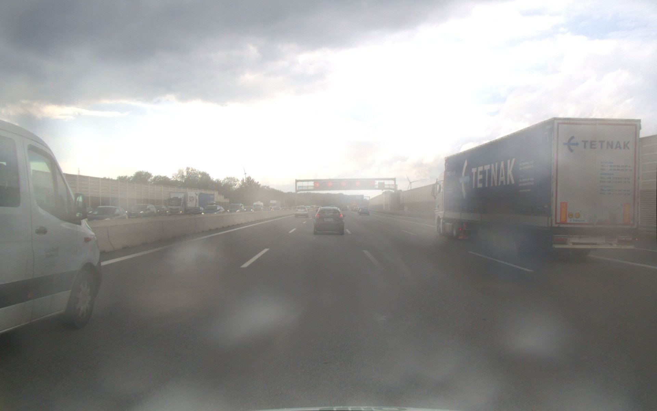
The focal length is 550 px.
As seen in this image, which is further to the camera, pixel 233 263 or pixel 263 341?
pixel 233 263

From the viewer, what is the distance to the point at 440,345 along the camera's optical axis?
6.12m

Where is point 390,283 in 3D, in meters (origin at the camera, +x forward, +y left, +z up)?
(11.05, -1.13, -1.54)

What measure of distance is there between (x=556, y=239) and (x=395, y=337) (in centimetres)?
1271

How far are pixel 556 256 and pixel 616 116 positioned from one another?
4.63 metres

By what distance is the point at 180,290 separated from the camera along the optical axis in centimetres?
994

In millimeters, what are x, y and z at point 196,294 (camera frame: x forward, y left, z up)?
(9623, 2392, -1531)

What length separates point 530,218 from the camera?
17.5 metres

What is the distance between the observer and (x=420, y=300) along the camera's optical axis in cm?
900

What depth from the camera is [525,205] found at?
1806 centimetres

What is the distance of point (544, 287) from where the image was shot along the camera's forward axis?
35.0 feet

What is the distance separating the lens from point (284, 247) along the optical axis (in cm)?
2027

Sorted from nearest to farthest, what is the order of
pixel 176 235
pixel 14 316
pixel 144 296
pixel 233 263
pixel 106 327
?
pixel 14 316 → pixel 106 327 → pixel 144 296 → pixel 233 263 → pixel 176 235

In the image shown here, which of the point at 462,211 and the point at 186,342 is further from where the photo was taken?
the point at 462,211

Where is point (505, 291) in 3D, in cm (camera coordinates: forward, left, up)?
(999, -311, -154)

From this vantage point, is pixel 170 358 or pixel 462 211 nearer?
pixel 170 358

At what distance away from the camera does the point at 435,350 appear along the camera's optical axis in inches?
232

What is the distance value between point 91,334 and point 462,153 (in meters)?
21.8

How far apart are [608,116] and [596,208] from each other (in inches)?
117

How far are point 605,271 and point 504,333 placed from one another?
9154 millimetres

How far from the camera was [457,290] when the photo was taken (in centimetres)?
1015

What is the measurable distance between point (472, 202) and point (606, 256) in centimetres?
713

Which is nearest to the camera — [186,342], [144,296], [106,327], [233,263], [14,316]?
[14,316]
